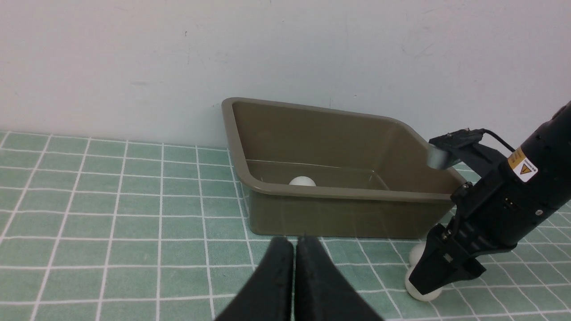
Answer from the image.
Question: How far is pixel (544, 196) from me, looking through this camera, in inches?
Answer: 12.9 in.

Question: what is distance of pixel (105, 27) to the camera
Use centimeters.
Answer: 48.6 cm.

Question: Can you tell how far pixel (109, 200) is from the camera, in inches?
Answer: 18.3 in.

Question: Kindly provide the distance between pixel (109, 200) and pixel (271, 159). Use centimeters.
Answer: 24.5 cm.

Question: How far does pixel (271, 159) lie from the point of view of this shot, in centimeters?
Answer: 62.2 cm.

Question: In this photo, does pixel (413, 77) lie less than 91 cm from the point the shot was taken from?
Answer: Yes.

